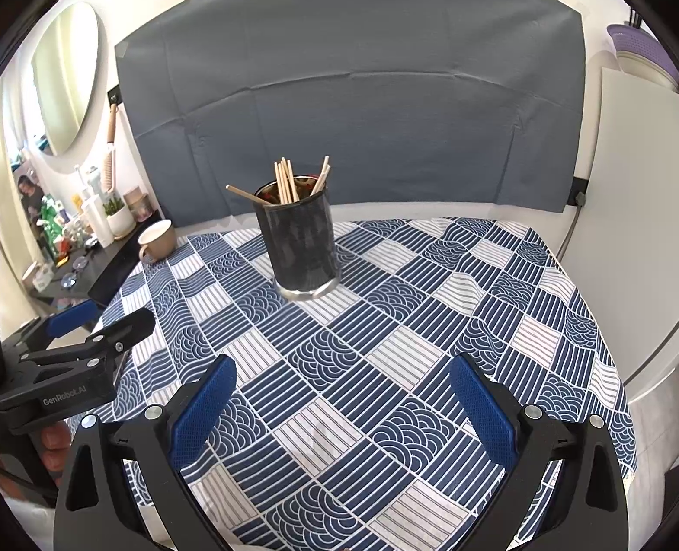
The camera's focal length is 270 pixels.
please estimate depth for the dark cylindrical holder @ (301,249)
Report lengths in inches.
14.1 in
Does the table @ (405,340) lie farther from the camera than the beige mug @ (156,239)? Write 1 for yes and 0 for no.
0
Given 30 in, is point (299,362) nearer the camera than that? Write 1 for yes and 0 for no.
1
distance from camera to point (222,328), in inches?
15.0 in
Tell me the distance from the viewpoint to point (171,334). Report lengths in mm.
375 mm
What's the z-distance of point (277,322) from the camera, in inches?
15.0 in
